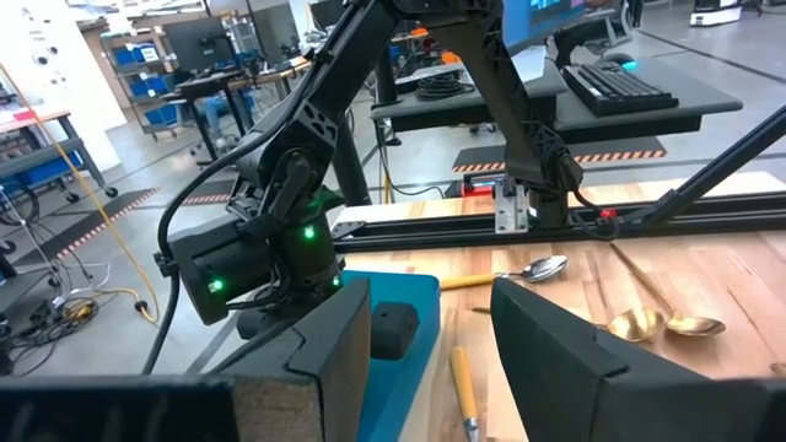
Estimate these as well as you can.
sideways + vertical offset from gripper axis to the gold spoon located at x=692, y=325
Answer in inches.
The gripper should go 11.5 in right and 7.1 in down.
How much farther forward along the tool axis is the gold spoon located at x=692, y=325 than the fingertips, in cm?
24.8 cm along the approach axis.
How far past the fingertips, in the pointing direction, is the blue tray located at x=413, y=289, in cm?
Around 34.2 cm forward.
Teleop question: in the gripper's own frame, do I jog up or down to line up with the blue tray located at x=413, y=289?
In gripper coordinates, pointing straight at the blue tray located at x=413, y=289 requires the gripper to move down.
